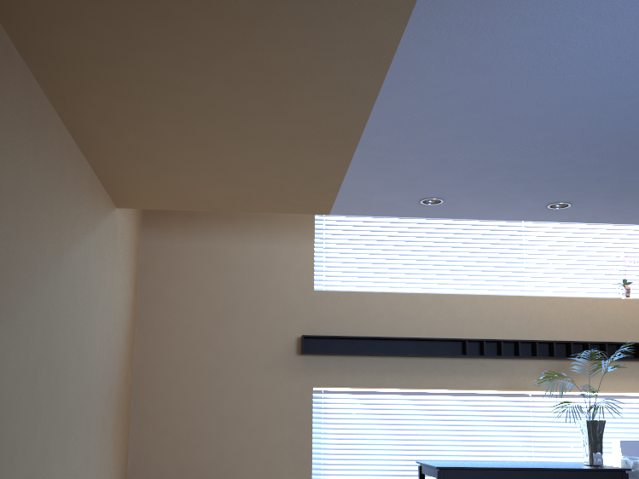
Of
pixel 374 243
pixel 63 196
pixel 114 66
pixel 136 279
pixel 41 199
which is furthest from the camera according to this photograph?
pixel 374 243

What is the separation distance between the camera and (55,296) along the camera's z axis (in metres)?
5.13

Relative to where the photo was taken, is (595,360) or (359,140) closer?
(359,140)

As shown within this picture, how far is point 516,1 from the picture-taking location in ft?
12.2

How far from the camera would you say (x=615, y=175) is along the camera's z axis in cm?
627

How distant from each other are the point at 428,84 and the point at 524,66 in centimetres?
56

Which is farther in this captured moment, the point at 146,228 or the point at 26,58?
the point at 146,228

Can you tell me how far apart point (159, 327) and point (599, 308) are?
5.34 m

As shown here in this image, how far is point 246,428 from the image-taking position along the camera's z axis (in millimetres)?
8619

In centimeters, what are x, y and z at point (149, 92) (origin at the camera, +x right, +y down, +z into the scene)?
(-106, -92, 474)

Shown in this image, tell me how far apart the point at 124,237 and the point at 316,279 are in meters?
2.60

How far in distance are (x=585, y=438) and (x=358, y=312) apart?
9.39ft

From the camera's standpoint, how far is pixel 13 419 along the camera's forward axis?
13.9 feet

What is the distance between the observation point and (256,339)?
8859 millimetres

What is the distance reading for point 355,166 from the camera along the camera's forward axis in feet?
20.0

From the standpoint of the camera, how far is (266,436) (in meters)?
8.61

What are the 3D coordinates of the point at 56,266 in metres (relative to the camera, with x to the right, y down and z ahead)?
(-1.80, 0.18, 5.14)

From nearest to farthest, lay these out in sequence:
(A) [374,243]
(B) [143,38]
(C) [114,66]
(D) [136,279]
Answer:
(B) [143,38]
(C) [114,66]
(D) [136,279]
(A) [374,243]

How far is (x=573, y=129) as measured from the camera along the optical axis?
530cm

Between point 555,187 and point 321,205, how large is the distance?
212cm

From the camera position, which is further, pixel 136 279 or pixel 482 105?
pixel 136 279

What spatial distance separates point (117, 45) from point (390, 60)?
1.51 meters

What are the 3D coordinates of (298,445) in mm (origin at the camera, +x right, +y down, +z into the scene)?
(-246, 2376, 8628)
